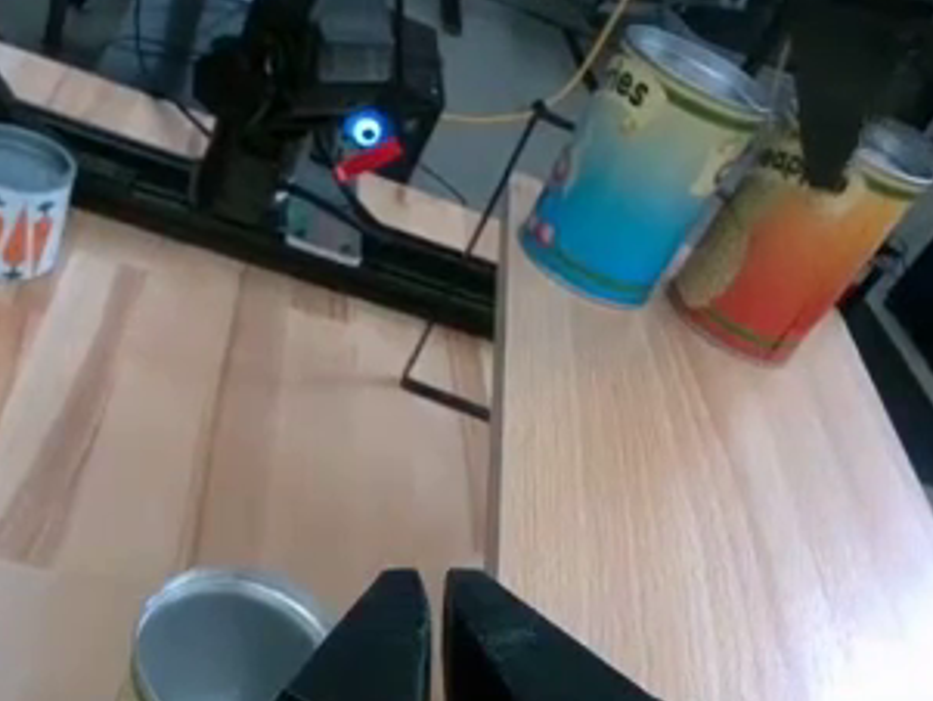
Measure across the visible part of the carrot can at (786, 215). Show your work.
Physical size ≈ 6.6 cm
Endpoints: (742, 181), (860, 272)
Size in pixels = √((860 − 742)² + (272 − 181)²) = 149 px
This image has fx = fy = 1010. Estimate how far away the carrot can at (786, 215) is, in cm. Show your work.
Distance from the camera = focal length × physical size ÷ size in pixels = 1010 × 6.6 ÷ 149 = 44.7 cm
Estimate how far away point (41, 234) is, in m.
0.53
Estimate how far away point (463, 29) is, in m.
4.01
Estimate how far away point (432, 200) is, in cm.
80.3
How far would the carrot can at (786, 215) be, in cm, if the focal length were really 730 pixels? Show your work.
Distance from the camera = focal length × physical size ÷ size in pixels = 730 × 6.6 ÷ 149 = 32.3 cm
